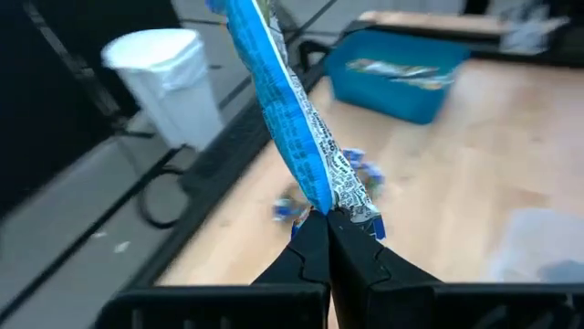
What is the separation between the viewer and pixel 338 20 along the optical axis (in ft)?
8.892

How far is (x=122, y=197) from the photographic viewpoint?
62.56 inches

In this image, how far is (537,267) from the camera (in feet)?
0.917

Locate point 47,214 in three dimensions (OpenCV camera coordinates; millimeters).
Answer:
(-1336, 254, 1584)

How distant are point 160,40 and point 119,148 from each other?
0.845 metres

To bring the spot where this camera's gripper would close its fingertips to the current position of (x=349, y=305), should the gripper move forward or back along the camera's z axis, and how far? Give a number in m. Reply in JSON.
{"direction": "back", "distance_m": 0.036}

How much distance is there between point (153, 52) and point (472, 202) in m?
1.408

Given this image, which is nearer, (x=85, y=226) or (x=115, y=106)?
(x=85, y=226)

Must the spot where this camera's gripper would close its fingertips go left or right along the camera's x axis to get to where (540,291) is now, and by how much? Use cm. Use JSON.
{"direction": "right", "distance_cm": 1.9}

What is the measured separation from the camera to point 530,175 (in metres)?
0.349

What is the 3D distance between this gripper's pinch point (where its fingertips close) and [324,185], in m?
0.013

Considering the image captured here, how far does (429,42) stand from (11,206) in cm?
213.4

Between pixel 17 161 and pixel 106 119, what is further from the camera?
pixel 106 119

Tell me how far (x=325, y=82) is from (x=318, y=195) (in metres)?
0.465

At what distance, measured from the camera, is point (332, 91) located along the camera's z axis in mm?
488

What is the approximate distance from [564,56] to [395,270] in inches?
23.89

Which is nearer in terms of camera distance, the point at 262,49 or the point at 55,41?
the point at 262,49

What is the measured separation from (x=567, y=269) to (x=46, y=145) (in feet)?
7.097

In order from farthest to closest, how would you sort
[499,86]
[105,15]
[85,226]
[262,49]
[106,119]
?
[106,119] → [105,15] → [85,226] → [499,86] → [262,49]

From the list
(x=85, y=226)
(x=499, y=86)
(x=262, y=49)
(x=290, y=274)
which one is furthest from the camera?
(x=85, y=226)

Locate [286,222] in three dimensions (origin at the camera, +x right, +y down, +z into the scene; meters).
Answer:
(-0.009, 0.065, 0.352)

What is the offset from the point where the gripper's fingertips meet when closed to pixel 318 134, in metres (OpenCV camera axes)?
(-0.001, -0.031, 0.000)

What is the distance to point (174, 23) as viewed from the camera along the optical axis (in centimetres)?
210.7

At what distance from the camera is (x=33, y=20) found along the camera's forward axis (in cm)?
143.5

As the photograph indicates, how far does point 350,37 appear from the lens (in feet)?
1.642

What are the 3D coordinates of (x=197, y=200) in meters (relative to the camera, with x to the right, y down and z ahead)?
(-0.121, 0.042, 0.370)

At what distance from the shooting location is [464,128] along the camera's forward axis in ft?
1.363
